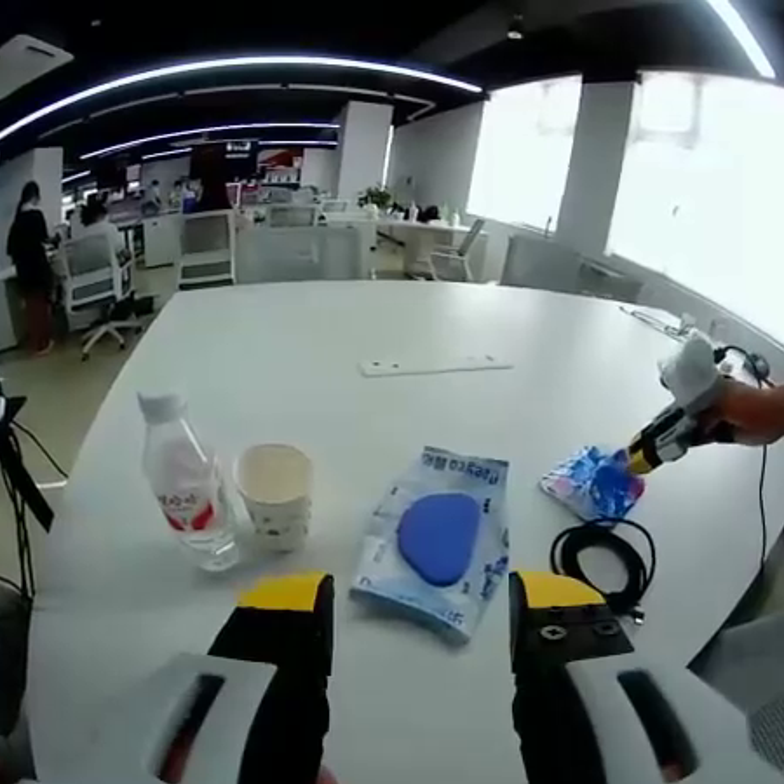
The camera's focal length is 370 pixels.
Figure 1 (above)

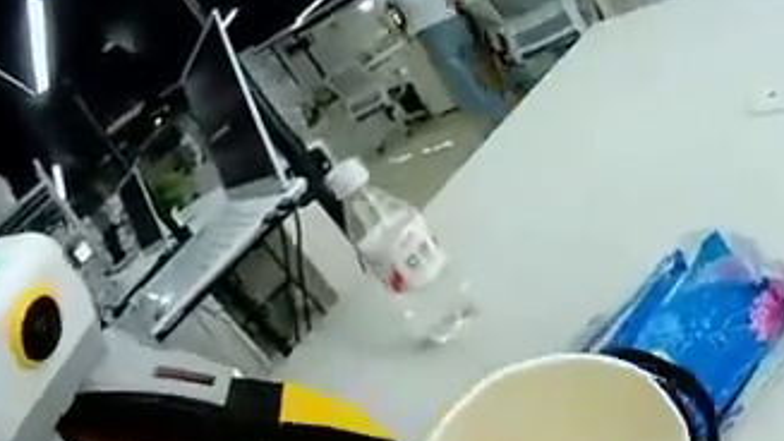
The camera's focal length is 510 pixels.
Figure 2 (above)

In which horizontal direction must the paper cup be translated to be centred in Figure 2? left
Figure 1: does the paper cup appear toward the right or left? left
